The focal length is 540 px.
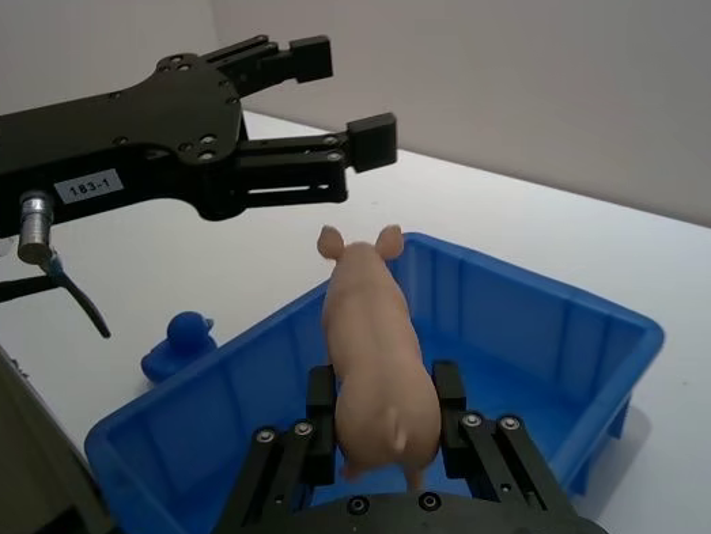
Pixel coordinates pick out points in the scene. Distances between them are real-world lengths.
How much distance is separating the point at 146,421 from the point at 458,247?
0.704 ft

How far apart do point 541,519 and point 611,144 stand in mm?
499

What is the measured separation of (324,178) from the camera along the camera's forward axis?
7.43 inches

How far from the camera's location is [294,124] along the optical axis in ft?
2.702

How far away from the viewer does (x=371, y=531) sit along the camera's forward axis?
0.349ft

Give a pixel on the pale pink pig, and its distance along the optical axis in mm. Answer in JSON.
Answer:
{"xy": [373, 345], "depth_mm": 160}

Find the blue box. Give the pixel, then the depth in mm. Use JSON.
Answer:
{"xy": [548, 326], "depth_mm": 322}

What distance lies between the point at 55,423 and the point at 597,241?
17.89 inches

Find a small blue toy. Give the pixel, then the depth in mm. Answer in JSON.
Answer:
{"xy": [182, 343], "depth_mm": 364}

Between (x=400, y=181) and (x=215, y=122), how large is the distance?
1.452ft

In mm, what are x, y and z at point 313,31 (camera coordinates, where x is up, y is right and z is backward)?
(323, -58, -721)

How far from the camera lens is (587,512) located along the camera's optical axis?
0.273 m

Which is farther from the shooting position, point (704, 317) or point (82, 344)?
point (82, 344)

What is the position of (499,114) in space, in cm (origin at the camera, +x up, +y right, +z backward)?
(17.2, 16.2, -59.2)

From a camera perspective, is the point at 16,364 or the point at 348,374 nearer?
the point at 348,374

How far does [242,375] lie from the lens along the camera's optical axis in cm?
29.9

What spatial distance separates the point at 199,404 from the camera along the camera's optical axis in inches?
11.12

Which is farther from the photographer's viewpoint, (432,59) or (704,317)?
(432,59)

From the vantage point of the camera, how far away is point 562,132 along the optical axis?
552 mm

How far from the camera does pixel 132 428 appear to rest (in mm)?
257
